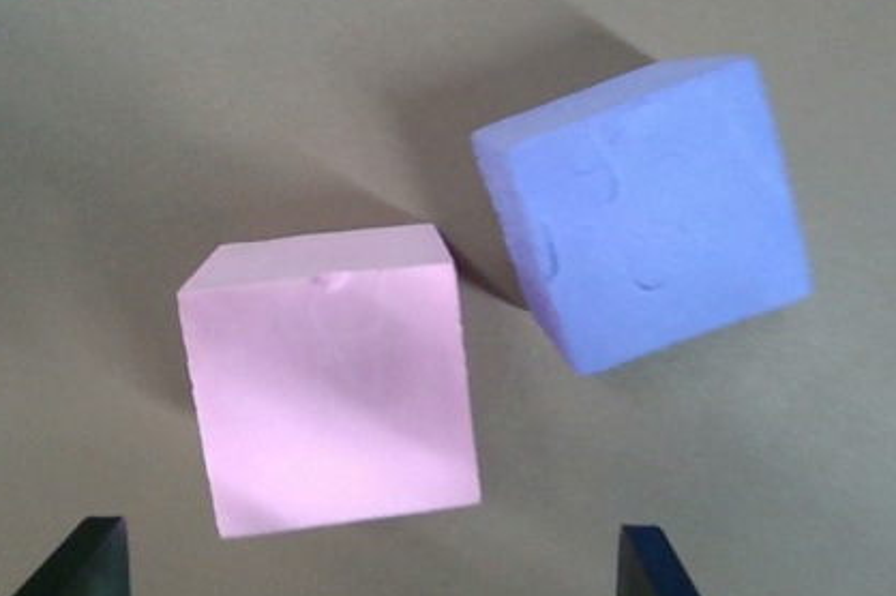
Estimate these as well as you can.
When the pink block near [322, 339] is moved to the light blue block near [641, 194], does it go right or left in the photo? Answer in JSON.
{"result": "right"}

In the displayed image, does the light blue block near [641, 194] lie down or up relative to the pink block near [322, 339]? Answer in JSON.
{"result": "up"}

